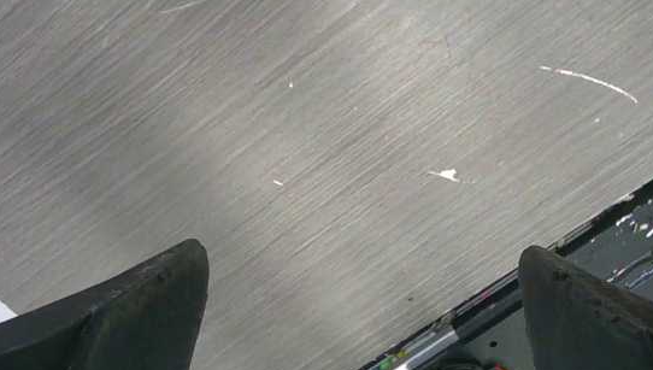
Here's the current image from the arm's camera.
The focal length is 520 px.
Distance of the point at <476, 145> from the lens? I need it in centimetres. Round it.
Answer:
36
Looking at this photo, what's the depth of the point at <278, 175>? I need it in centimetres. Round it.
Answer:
37
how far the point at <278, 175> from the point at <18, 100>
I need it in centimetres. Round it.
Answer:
17
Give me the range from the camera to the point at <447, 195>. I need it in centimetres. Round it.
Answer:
38
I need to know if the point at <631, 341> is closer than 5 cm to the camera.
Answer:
no
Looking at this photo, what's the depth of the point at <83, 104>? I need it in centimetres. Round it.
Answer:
35
